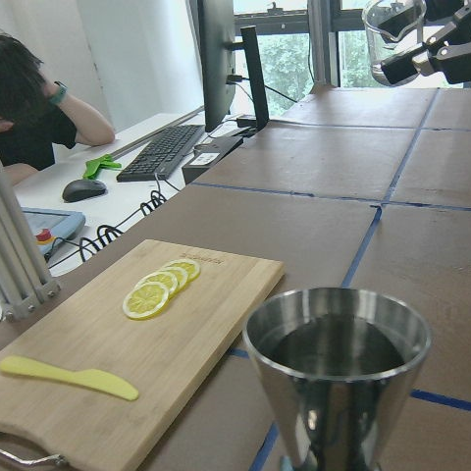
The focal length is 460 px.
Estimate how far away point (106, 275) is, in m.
0.655
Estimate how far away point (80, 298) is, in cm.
60.6
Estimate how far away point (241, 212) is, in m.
0.830
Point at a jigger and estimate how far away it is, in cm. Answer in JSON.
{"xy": [338, 353], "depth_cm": 17.4}
